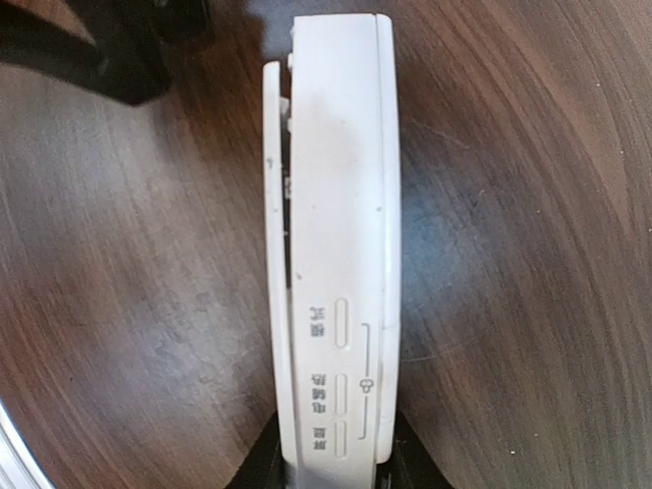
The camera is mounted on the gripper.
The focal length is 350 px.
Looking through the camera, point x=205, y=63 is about 0.093 metres away.
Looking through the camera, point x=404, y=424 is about 0.080 metres away.
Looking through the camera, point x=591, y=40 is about 0.093 metres away.
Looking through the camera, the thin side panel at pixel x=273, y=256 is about 0.067 metres away.
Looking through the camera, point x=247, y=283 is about 0.095 metres away.
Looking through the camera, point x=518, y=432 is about 0.097 metres away.
